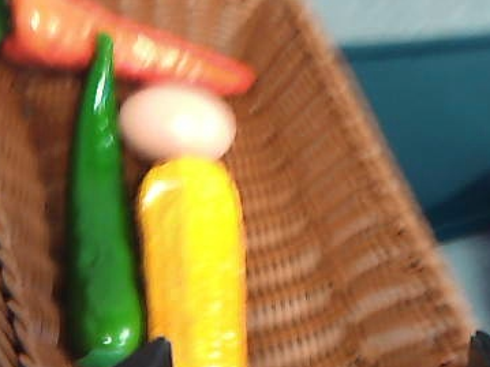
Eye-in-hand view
After a horizontal flip of this photo, the green pepper @ column 101, row 244 would be on which side of the gripper: left or right?
right

Suppose the green pepper @ column 101, row 244 gets packed so it sits right over the corn @ column 197, row 296. In the photo, does the green pepper @ column 101, row 244 move left or right?
right

